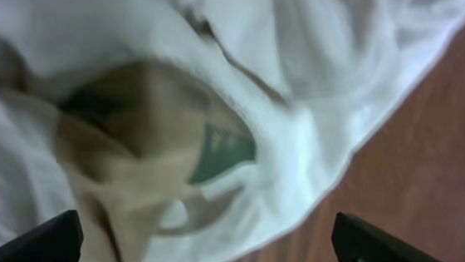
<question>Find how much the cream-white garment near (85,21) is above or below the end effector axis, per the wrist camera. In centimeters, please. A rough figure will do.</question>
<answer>Up by 7 centimetres</answer>
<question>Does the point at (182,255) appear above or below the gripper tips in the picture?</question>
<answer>Below</answer>
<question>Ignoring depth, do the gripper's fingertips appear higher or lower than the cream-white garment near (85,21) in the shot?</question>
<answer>Lower</answer>
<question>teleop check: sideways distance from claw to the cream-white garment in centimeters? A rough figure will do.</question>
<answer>Left by 4 centimetres</answer>
